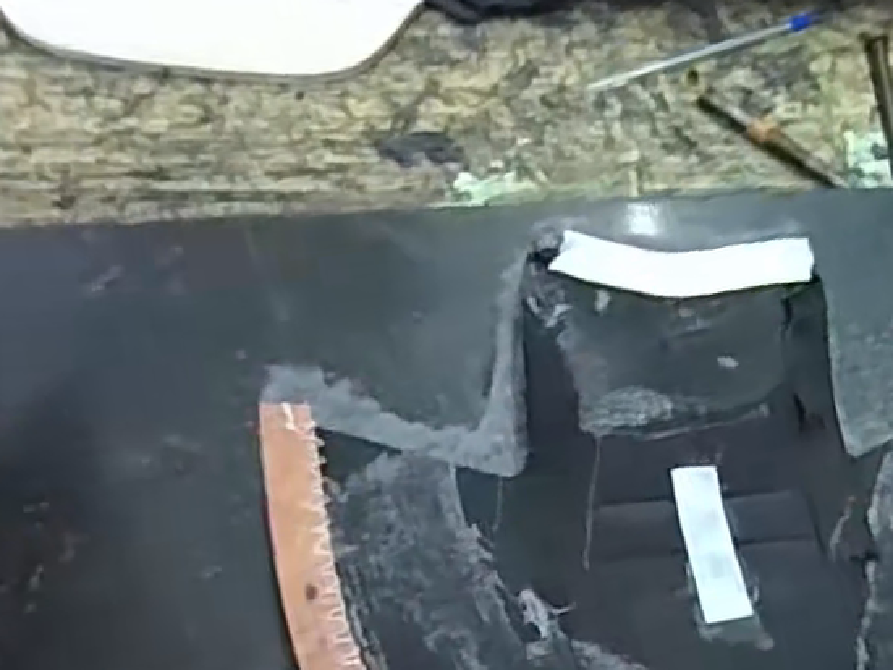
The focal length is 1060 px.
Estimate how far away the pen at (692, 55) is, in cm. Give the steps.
Edge pixels: (587, 92), (825, 14)
Actual size parallel to the image plane: about 9.9 cm
Apparent size = sqrt((825 - 587)^2 + (92 - 14)^2) = 250 px
Distance = focal length * actual size / apparent size = 1060 * 9.9 / 250 = 42.0 cm
